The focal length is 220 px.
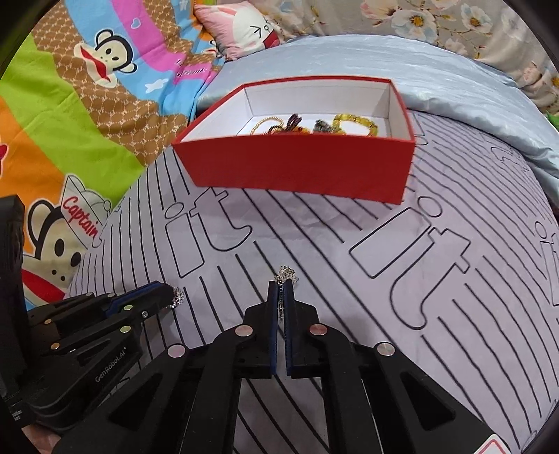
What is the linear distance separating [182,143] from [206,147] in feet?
0.098

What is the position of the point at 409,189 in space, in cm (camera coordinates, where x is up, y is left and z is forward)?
(4.4, -12.4, 17.9)

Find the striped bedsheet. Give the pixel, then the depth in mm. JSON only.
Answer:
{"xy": [349, 279], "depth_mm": 147}

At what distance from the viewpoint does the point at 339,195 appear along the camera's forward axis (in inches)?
7.39

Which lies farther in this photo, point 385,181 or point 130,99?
point 130,99

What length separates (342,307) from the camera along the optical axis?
13.7 cm

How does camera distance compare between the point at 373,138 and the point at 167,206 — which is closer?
the point at 373,138

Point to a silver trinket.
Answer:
(287, 272)

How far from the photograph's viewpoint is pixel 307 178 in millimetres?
184

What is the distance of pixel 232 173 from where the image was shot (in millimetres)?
207

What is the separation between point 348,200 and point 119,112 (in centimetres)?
48.3

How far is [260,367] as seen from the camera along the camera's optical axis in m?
0.064

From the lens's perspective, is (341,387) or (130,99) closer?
(341,387)

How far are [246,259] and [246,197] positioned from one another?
71mm

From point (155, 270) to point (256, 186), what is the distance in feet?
0.435

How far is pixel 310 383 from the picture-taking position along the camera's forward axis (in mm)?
113

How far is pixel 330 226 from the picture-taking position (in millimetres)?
174

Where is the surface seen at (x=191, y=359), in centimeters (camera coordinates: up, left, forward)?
(-4.6, 3.3, 6.6)

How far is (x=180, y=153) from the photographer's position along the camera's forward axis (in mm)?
202
